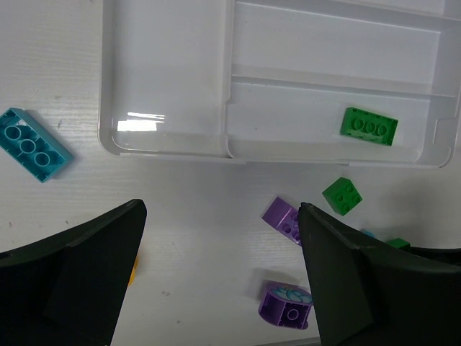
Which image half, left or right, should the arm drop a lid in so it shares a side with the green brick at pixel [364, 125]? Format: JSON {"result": "right"}
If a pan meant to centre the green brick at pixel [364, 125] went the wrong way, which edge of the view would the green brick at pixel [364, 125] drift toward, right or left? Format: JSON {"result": "right"}
